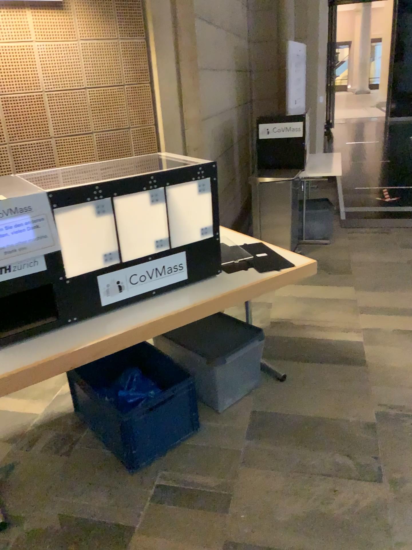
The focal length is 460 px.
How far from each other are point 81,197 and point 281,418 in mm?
1425

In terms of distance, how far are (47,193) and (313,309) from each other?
2.21 meters

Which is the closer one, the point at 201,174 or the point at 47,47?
the point at 201,174

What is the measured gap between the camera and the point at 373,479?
6.15 ft

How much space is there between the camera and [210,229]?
2.01 m

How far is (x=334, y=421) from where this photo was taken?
2.21 m

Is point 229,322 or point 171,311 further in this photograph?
point 229,322

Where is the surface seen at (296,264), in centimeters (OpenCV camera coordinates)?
(43, -2, 214)

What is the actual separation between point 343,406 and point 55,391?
1.55 metres

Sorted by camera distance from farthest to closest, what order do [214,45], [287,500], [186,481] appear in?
[214,45] > [186,481] > [287,500]

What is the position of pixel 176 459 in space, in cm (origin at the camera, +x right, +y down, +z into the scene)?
(-13, 86, 206)

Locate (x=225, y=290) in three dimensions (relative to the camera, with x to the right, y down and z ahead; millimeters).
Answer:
(87, 90, 1964)

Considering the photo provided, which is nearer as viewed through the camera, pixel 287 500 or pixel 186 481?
pixel 287 500

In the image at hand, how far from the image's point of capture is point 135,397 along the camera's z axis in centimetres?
204

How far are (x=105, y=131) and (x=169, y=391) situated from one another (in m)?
1.66

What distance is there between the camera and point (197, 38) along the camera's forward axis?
159 inches

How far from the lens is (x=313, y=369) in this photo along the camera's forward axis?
103 inches

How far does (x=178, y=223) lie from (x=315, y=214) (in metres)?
3.09

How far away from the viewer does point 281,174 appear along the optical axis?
4.36 meters

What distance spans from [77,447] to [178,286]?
94 centimetres

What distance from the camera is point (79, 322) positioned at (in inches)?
69.5

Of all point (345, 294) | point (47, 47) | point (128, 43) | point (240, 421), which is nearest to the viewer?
point (240, 421)

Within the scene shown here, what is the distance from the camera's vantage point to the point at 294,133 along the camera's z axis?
14.2ft
